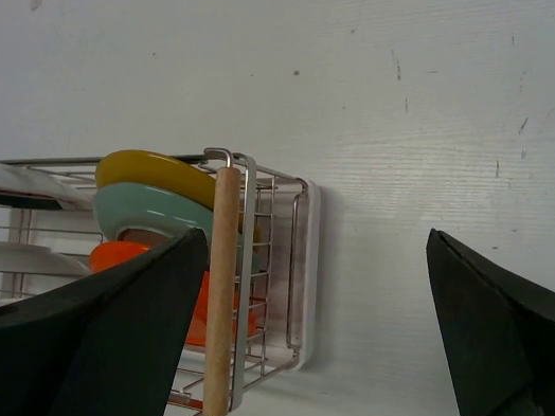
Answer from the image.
Question: Say whether the arm needs to shift left or right to align with the yellow plate at (129, 165).
A) right
B) left
Answer: B)

Question: If the hand keeps moving straight where it points, how far until the fingertips are level with the yellow plate at (129, 165)?
A) 22.1cm
B) 38.0cm
C) 12.8cm
D) 7.5cm
Answer: C)

Question: State whether the white plate at (19, 186) appears left or right of the gripper.
A) left
B) right
Answer: A)

Question: Forward distance along the approach axis, fingertips to the white plate at (19, 186)?
A) 14.7cm
B) 5.2cm
C) 24.7cm
D) 8.8cm
Answer: A)

